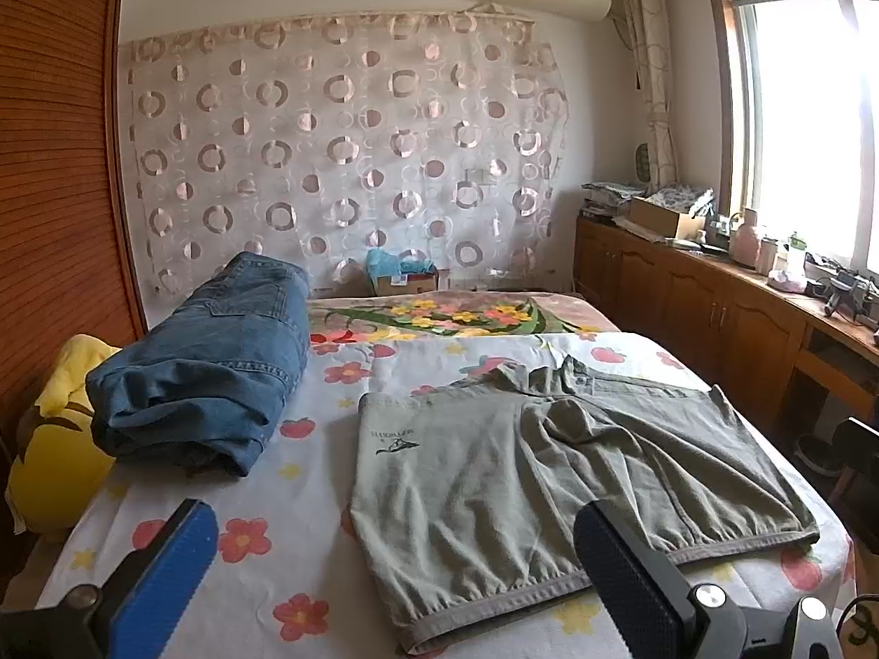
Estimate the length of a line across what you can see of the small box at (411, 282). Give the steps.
Actual size ≈ 31.1 cm
Endpoints: (374, 287), (438, 280)
Size in the image = √((438 - 374)² + (287 - 280)²) = 64 px
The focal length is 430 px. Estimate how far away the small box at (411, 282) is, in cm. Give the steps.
Distance from the camera = focal length · actual size / size in the image = 430 · 31.1 / 64 = 209.0 cm
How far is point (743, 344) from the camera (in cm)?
113.7
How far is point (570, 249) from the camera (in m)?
2.190
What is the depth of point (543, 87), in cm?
174.8
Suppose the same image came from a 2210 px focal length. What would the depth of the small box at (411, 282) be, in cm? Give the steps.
Distance from the camera = focal length · actual size / size in the image = 2210 · 31.1 / 64 = 1073.9 cm
